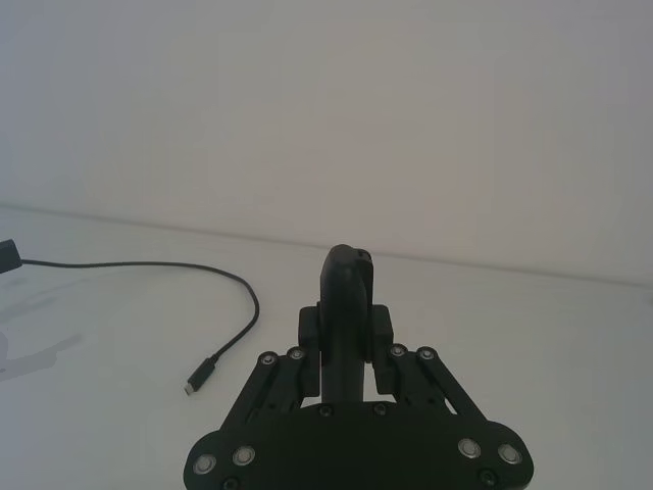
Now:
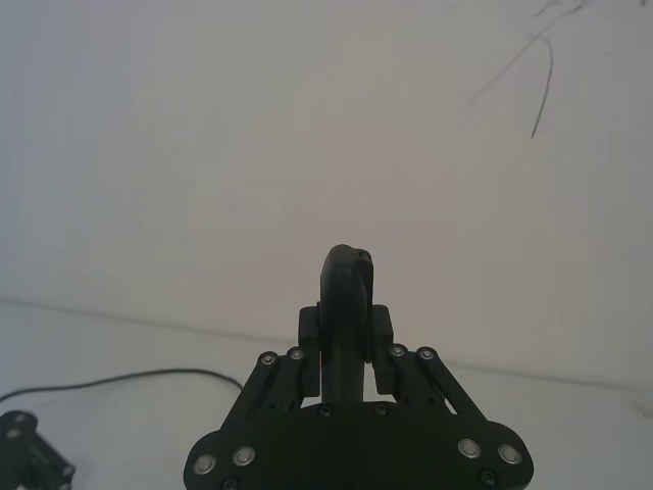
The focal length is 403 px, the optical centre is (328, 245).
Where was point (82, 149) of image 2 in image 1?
[54, 21]
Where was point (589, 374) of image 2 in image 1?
[607, 271]
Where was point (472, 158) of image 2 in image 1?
[505, 27]
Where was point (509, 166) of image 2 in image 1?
[547, 37]
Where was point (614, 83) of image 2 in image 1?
out of view
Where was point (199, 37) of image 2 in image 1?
out of view
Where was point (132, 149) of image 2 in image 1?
[112, 21]
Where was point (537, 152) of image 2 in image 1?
[582, 17]
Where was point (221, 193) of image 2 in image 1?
[218, 74]
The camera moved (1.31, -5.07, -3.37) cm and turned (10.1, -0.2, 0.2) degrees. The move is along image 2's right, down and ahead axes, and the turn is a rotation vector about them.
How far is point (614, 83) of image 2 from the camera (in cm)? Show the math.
Match in image 1: out of view, so can't triangulate
Depth by eye ≈ 45.9 cm
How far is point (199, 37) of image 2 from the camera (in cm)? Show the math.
Match in image 1: out of view, so can't triangulate
Depth by eye ≈ 50.4 cm
